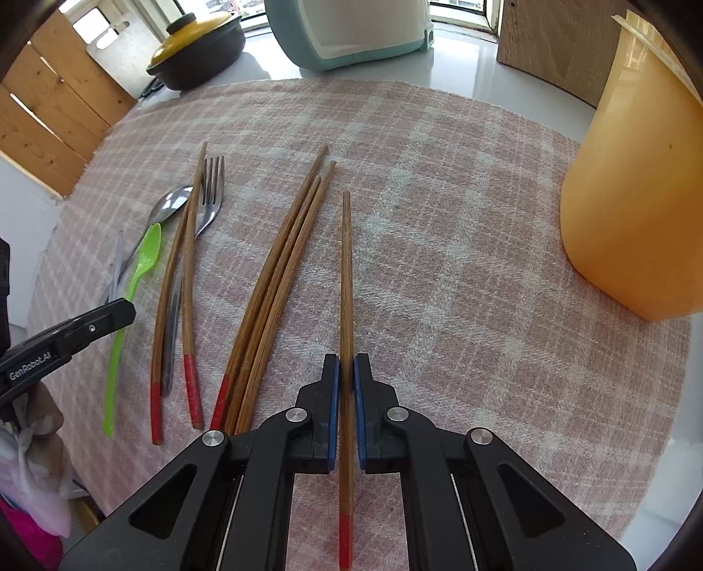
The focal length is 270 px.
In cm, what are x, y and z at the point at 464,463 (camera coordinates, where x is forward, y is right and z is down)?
(6.0, 3.3, 4.8)

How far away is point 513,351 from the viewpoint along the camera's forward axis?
117mm

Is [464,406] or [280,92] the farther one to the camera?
[280,92]

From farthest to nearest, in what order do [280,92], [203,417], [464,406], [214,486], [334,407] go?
[280,92], [203,417], [464,406], [334,407], [214,486]

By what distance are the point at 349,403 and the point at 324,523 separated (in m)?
0.079

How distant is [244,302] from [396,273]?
0.089 meters

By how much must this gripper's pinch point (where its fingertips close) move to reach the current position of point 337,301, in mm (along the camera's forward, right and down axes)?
(12, -6, -31)

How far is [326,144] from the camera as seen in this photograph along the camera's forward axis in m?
0.173

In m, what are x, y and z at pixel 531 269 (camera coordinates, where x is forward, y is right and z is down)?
(0.125, 0.104, -0.013)

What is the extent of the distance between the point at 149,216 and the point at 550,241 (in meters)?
0.308

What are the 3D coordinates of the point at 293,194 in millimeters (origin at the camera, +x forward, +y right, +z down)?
(166, -34, -63)

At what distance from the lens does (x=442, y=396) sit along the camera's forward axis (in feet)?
0.390

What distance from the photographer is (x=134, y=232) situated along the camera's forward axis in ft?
0.646

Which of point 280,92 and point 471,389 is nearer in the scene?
point 471,389

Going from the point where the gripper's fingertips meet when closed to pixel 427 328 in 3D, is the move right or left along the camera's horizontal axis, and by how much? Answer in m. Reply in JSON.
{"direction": "right", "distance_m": 0.039}

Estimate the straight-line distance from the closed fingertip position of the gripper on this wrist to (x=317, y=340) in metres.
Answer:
0.022

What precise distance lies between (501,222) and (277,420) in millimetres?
150

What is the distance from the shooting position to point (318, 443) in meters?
0.069

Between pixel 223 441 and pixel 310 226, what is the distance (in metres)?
0.122

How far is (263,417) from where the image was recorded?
132mm

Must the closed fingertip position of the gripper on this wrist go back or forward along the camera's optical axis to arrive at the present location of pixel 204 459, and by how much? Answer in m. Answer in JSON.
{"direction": "back", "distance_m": 0.073}

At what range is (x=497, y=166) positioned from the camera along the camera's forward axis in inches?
5.70

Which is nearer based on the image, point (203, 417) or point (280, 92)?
point (203, 417)

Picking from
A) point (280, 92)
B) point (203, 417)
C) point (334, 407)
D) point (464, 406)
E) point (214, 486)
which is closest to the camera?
point (214, 486)

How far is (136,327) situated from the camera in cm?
16.7

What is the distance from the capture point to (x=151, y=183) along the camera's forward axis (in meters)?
0.212

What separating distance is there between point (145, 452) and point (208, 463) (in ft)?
0.542
